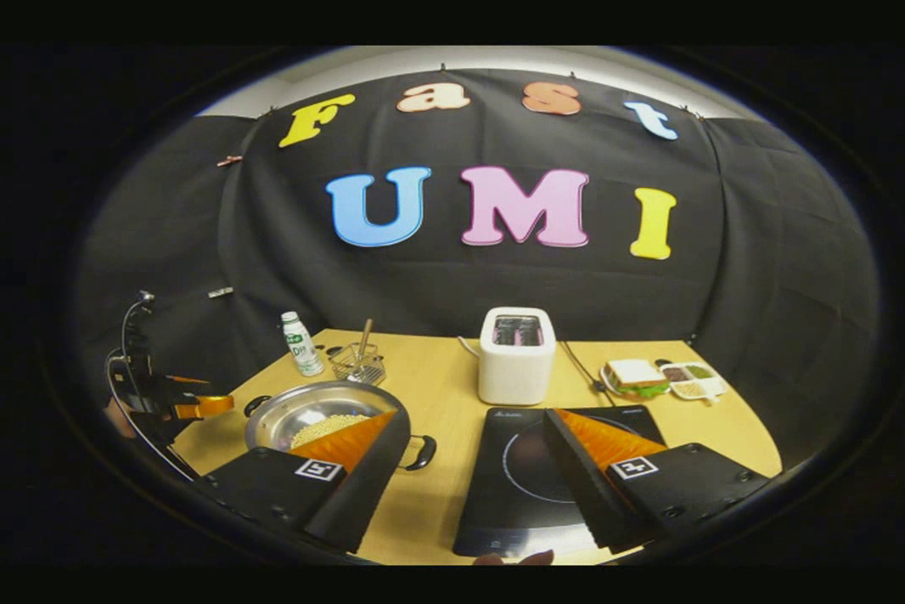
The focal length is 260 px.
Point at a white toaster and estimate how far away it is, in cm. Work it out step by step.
Location: (513, 357)
Endpoints: (478, 356), (554, 356)
Apparent size = 554 − 478 = 76 px
Real size ≈ 11.7 cm
Depth = focal length × real size ÷ apparent size = 260 × 11.7 ÷ 76 = 40.0 cm
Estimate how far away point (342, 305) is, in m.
0.776
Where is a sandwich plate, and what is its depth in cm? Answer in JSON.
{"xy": [634, 376], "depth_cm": 41.9}
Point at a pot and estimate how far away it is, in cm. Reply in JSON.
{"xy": [296, 412], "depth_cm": 32.4}
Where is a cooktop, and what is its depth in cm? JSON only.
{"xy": [517, 493], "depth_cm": 22.8}
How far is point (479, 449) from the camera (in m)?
0.310
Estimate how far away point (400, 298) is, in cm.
75.3
